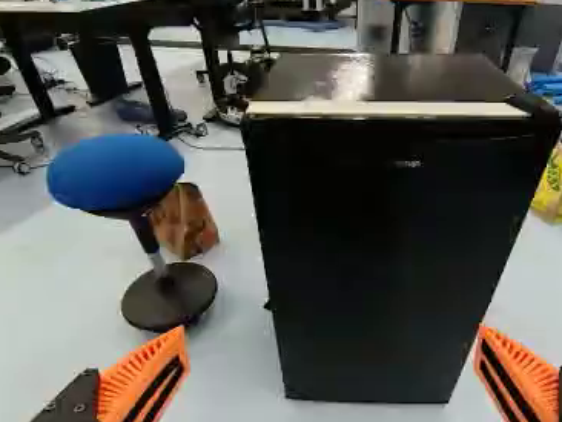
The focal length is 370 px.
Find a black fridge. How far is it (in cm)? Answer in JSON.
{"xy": [396, 164], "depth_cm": 54.6}
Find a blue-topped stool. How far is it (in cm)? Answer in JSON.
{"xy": [109, 175], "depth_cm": 82.1}
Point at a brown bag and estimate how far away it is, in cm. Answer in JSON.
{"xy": [181, 218], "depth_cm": 136.0}
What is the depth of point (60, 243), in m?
1.555
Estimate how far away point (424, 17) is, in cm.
306.1
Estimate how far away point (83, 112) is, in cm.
282.4
